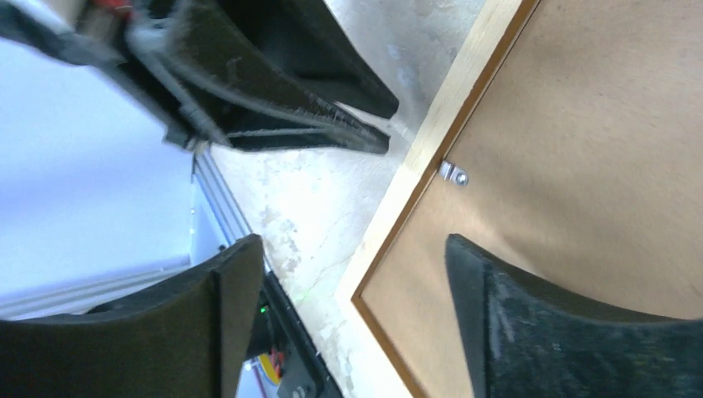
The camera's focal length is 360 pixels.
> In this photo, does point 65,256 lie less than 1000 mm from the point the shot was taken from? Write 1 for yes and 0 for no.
1
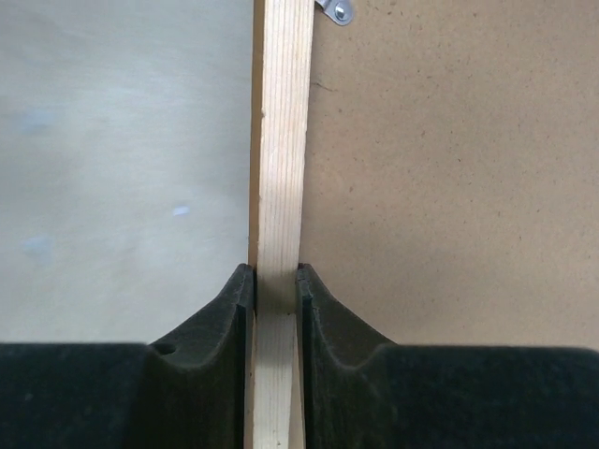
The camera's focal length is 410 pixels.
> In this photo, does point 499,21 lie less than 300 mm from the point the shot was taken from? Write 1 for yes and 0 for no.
1
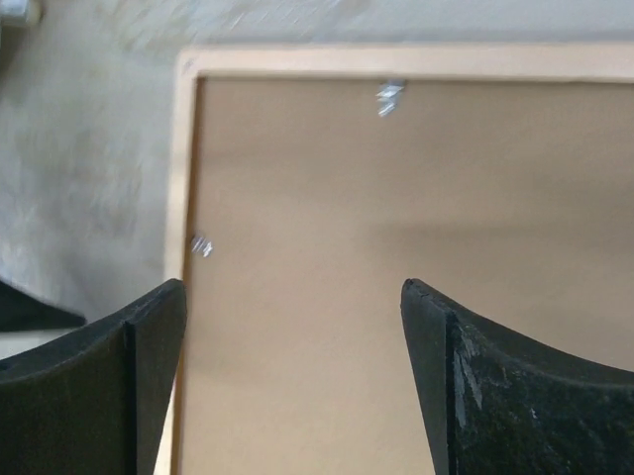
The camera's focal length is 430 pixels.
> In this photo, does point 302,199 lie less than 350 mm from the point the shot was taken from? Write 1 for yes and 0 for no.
1
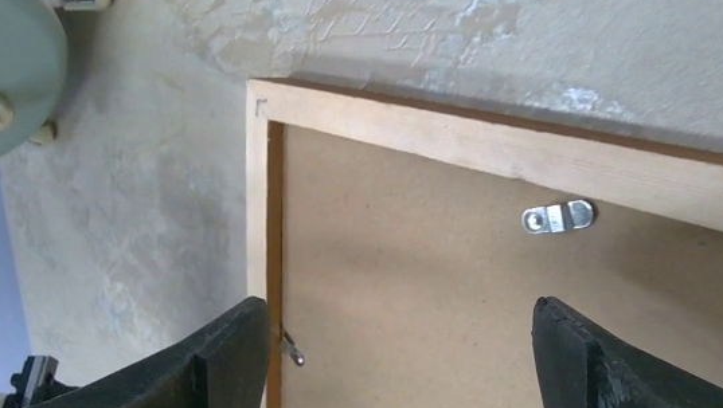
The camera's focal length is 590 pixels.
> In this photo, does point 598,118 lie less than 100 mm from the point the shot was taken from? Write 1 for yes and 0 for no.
0
